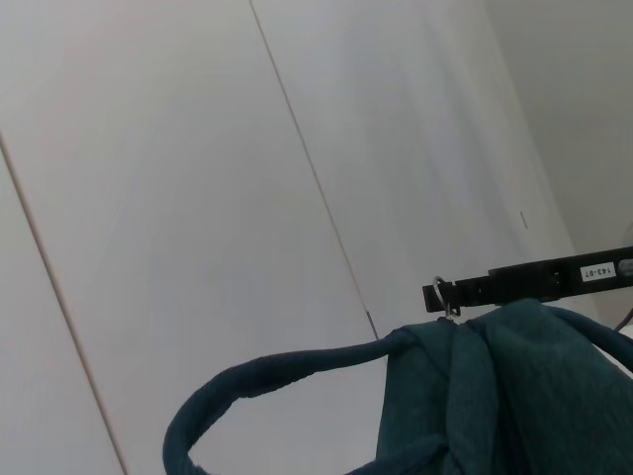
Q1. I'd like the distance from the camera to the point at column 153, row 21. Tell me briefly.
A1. I'd say 59.9 centimetres.

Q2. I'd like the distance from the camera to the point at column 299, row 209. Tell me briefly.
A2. I'd say 70.2 centimetres.

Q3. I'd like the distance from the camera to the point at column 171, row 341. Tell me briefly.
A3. I'd say 50.2 centimetres.

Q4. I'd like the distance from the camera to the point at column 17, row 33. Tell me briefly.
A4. I'd say 46.9 centimetres.

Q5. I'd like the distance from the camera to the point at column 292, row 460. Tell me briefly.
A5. I'd say 57.5 centimetres.

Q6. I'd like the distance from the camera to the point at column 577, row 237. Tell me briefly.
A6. I'd say 170.4 centimetres.

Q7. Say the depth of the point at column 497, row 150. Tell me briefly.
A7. Around 138.7 centimetres.

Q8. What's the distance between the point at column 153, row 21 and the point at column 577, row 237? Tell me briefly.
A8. Around 144.2 centimetres.

